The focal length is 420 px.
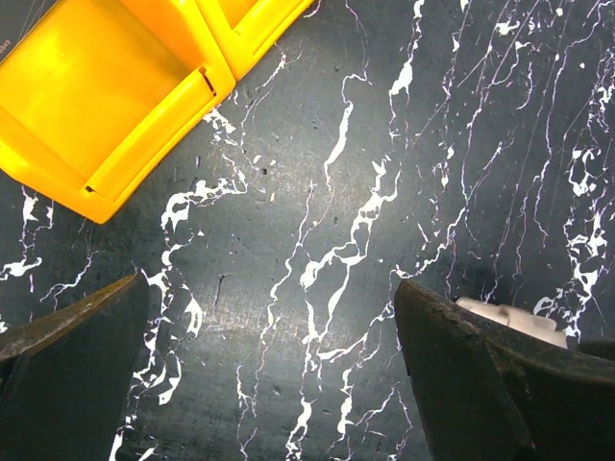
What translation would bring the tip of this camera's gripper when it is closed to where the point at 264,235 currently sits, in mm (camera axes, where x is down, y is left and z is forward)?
(-15, 17, 148)

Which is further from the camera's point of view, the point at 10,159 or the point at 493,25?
the point at 493,25

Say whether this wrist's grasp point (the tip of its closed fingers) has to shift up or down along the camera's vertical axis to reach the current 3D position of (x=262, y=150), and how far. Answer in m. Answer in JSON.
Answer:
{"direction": "up", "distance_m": 0.076}

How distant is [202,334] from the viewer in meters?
0.288

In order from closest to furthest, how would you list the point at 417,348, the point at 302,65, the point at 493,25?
the point at 417,348, the point at 302,65, the point at 493,25

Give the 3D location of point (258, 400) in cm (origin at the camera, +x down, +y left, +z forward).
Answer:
(12.7, 3.6, 30.5)

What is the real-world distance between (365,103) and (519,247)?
181mm

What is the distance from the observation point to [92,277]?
26.3cm

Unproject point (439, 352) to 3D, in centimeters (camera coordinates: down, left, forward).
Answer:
(3.2, -3.4, 11.0)

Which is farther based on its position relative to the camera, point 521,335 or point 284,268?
point 284,268

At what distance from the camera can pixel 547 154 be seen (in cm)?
36.5

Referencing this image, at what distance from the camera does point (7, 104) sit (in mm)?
239

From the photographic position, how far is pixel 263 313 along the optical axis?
0.986 ft

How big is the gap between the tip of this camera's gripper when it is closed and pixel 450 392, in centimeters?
6.9

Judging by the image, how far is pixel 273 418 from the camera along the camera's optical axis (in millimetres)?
309

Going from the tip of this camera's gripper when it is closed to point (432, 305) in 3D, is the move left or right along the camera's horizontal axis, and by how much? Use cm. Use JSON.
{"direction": "right", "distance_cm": 4.8}

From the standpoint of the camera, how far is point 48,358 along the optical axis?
8.0cm

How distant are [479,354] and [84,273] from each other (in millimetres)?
251

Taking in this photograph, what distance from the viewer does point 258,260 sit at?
29.6cm

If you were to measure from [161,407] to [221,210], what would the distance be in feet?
0.476

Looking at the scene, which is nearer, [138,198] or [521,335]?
[521,335]

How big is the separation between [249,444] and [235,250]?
147 mm

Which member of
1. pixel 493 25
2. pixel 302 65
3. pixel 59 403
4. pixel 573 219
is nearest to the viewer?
pixel 59 403

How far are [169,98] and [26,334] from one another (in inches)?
6.87

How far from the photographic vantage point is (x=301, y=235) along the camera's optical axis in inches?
11.99

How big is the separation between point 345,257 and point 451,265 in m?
0.092

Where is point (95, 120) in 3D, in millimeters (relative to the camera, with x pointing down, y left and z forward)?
(-70, 135, 255)
